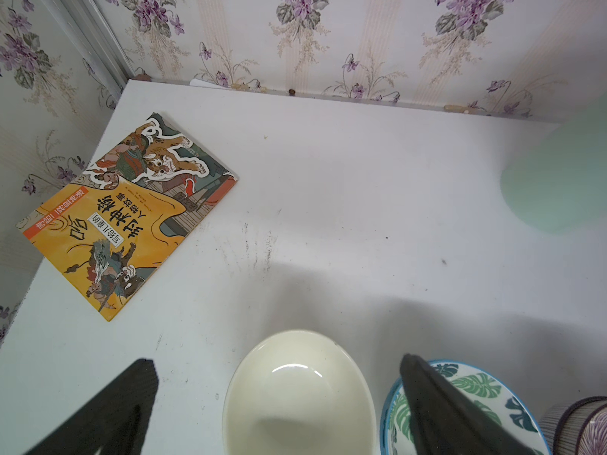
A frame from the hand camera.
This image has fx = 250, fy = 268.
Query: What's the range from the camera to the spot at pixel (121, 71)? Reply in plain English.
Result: The depth is 418 millimeters.
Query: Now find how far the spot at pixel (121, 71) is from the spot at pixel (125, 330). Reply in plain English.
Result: 412 millimeters or so.
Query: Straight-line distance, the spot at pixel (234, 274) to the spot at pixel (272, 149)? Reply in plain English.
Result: It comes to 180 millimeters.
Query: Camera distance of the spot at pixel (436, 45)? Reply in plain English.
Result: 367 millimeters from the camera.
